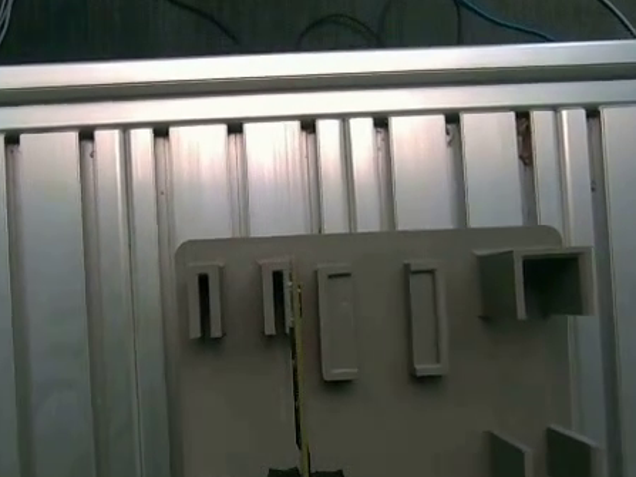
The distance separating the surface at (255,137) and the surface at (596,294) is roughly 21 cm.
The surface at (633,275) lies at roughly 33 cm from the camera.
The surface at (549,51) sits 33 cm from the camera.
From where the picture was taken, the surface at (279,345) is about 29 cm away.
